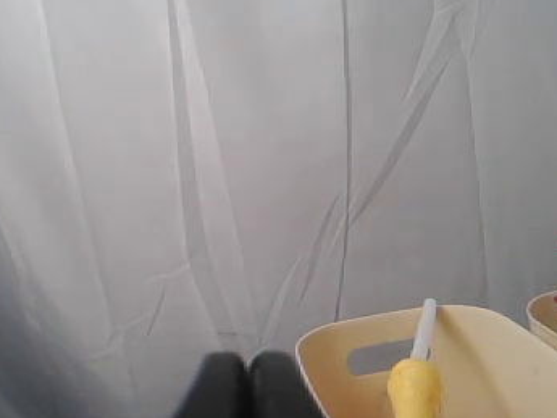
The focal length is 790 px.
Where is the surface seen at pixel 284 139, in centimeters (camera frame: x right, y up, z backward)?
(0.6, 7.1, -80.8)

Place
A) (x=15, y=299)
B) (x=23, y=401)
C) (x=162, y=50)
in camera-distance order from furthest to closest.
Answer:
(x=23, y=401)
(x=15, y=299)
(x=162, y=50)

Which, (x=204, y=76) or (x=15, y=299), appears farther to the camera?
(x=15, y=299)

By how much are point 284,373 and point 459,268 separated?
788mm

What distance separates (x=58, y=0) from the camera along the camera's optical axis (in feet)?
2.480

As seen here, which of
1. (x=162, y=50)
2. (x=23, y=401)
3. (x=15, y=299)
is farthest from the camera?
(x=23, y=401)

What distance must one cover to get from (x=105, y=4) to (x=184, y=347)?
1.209ft

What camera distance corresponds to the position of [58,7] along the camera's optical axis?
0.758 m

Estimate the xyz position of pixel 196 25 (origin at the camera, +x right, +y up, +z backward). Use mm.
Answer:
(-81, 181, -774)

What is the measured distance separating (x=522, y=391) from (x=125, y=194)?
41.6cm

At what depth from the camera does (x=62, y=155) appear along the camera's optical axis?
2.595ft

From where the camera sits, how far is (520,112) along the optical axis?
83.7cm

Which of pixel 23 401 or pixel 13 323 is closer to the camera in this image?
pixel 13 323

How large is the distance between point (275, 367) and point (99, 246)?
2.414ft

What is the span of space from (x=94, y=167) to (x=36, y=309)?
0.574 feet

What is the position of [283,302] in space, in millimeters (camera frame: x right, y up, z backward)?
(5, -100, -850)

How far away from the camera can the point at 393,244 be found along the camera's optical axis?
851mm

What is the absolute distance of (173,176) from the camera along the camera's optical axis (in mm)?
805

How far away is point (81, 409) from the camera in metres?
0.908

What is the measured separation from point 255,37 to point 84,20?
0.167 m

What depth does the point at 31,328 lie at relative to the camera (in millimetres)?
862

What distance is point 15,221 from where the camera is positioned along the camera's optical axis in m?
0.811

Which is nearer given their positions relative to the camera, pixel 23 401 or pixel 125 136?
pixel 125 136
